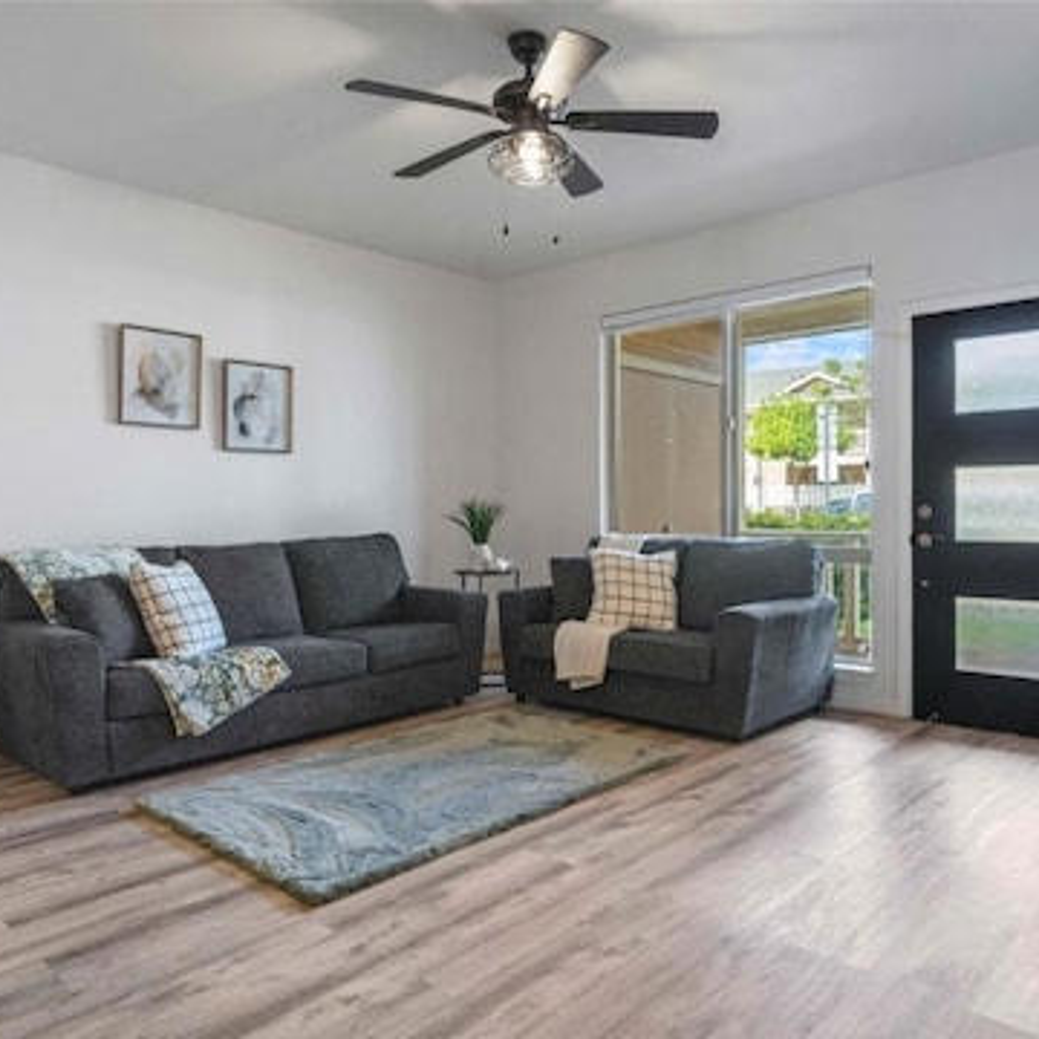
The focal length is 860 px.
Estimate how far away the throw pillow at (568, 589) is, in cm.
468.0
